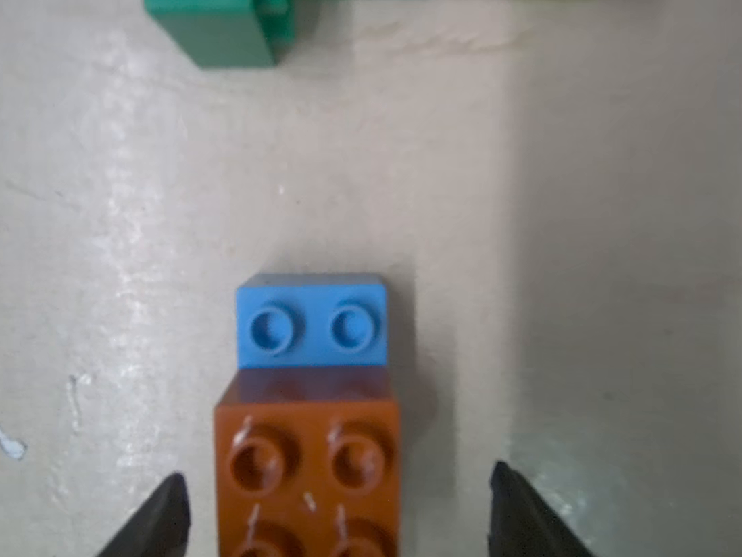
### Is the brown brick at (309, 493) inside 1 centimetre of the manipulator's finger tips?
no

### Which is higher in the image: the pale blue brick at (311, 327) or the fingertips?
the pale blue brick at (311, 327)

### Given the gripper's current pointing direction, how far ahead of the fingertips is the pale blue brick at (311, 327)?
about 0.016 metres

